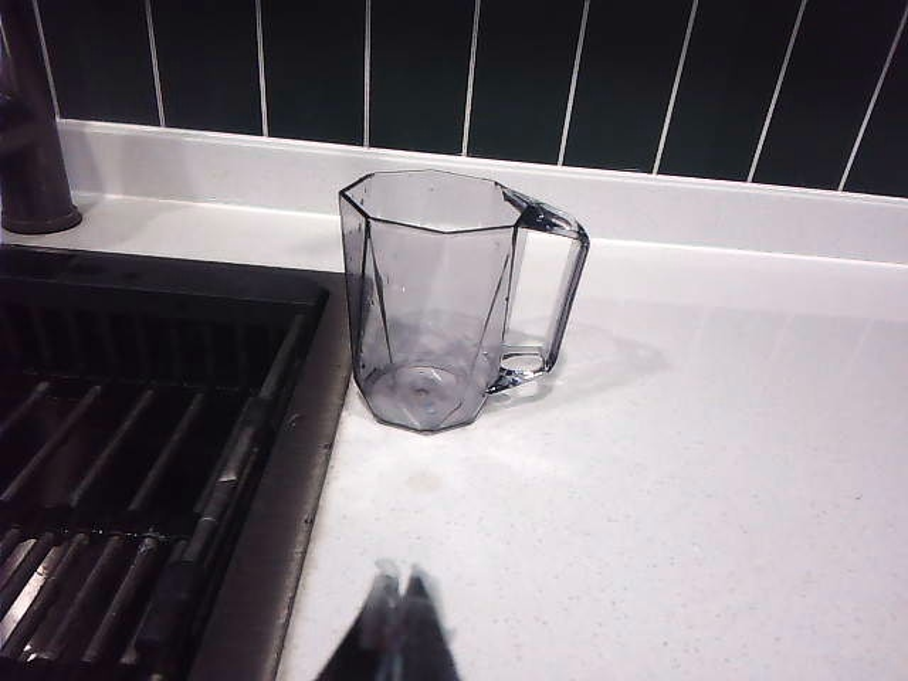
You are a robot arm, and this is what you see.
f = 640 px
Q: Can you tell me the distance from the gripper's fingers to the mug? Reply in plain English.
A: That's about 179 mm.
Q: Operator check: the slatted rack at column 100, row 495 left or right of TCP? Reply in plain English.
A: For the slatted rack, it's left.
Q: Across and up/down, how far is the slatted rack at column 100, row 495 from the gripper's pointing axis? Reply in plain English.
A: It's 181 mm to the left and 161 mm down.
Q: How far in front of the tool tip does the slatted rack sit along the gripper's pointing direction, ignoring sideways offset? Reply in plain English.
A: 176 mm.
